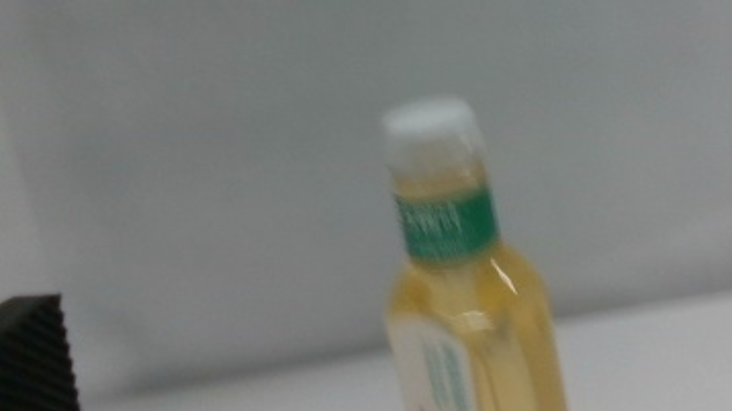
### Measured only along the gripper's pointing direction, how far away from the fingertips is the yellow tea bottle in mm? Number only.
213

